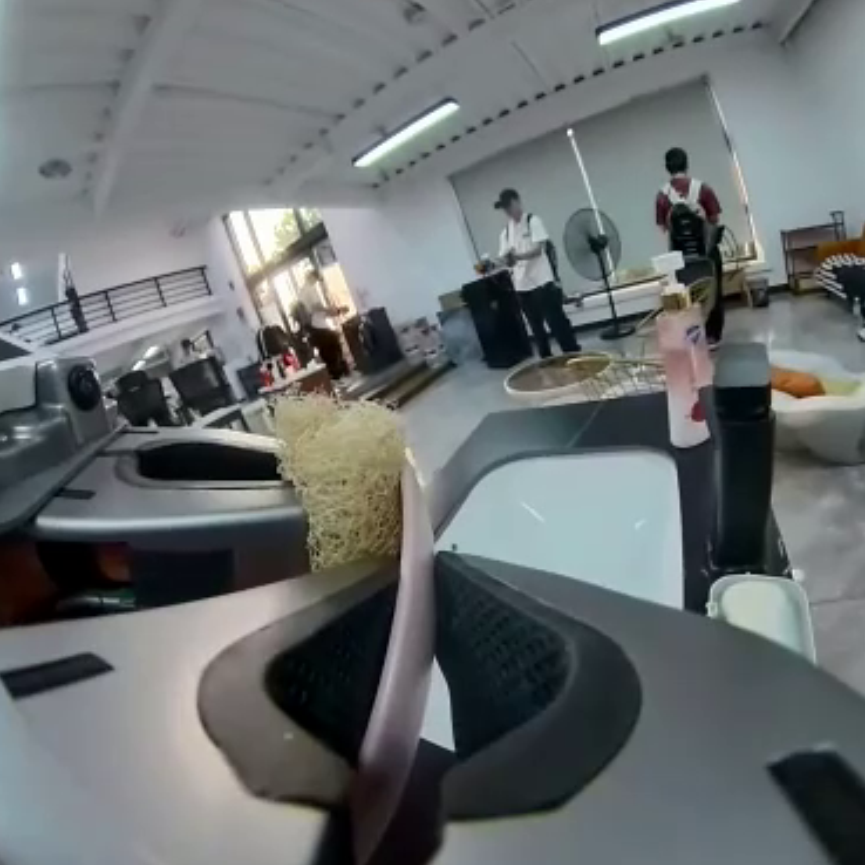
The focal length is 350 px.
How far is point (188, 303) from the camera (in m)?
5.792
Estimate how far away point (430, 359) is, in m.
4.964
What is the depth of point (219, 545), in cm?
8.2
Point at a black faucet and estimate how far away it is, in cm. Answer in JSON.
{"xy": [741, 458], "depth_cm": 21.0}
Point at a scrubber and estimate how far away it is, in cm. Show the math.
Pixel: (345, 474)
Endpoints: (292, 484), (403, 466)
Apparent size = √((403 - 292)² + (484 - 466)²) = 112 px
True size ≈ 3.5 cm
Depth = focal length · true size / apparent size = 350 · 3.5 / 112 = 10.9 cm
